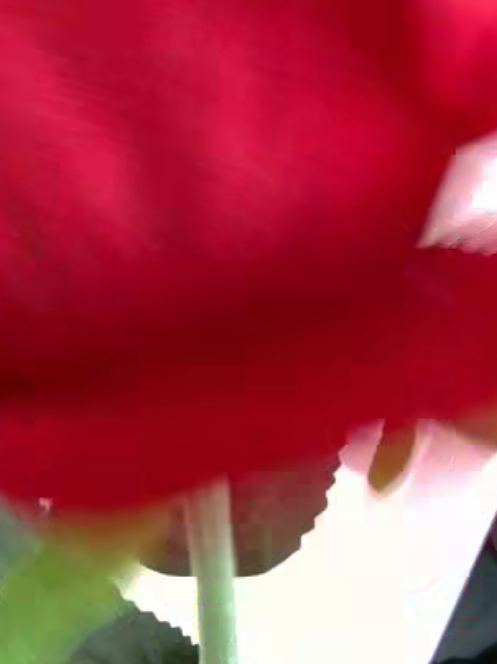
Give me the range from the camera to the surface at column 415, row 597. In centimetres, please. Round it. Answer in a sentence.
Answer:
I'd say 17cm.
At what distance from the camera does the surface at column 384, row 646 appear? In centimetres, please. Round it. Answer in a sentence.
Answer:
The surface at column 384, row 646 sits about 17cm away.
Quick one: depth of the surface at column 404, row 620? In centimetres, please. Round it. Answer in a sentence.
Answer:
I'd say 17cm.
